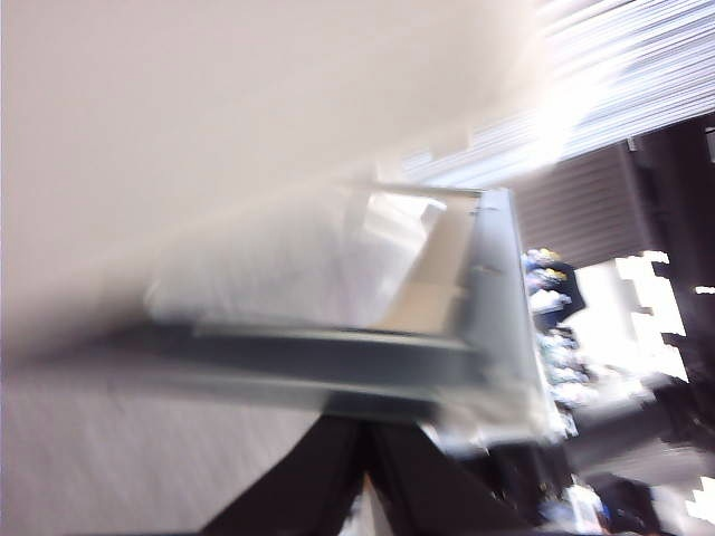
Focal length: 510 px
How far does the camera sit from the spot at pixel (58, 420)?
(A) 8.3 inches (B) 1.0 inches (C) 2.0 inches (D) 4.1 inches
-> A
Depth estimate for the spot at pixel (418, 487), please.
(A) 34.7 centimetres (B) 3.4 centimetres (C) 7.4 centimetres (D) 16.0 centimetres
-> C
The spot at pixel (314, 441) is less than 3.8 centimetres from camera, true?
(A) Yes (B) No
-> B
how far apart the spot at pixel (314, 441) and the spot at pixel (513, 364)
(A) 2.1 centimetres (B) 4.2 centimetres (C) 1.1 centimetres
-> B
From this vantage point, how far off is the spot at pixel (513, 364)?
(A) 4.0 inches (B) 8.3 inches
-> A
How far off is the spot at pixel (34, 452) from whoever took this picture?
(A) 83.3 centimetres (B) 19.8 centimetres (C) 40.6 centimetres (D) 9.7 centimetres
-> B
